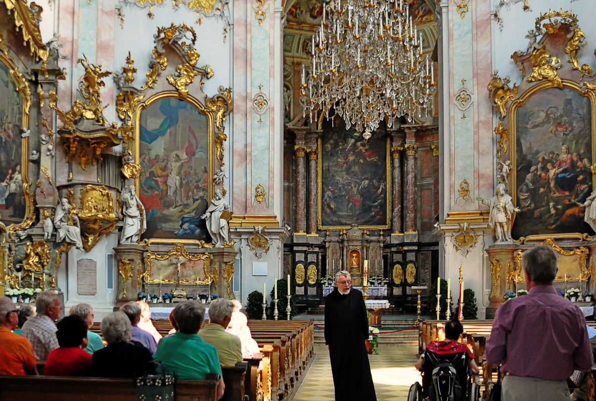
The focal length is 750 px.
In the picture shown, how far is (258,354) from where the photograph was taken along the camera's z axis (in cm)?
801

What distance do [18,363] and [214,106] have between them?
15692mm

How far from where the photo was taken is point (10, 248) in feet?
50.3

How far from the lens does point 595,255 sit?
18.4m

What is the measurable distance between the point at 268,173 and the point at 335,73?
5557 millimetres

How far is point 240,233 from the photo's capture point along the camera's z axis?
20568 mm

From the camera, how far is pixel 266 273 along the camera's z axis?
2053 centimetres

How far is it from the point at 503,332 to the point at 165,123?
16630 mm

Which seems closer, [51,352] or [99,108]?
[51,352]

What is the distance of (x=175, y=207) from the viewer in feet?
66.1

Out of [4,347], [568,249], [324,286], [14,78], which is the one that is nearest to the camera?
[4,347]

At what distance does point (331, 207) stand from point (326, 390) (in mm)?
16580

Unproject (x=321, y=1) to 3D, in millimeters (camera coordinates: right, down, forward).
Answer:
(820, -6949, 25972)

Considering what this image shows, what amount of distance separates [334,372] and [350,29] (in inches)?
337

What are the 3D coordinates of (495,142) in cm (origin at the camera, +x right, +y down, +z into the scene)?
(542, -159, 2052)

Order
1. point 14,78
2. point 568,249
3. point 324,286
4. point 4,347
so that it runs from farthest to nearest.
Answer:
point 324,286 → point 568,249 → point 14,78 → point 4,347

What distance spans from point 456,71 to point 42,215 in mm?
11774

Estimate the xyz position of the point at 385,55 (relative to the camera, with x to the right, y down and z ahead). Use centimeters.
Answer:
(182, -301, 1556)

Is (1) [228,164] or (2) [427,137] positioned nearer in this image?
(1) [228,164]

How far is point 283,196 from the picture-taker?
2312cm

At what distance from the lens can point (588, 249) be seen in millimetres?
18648

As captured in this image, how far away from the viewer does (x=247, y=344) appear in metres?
8.07

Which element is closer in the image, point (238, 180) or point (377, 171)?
point (238, 180)
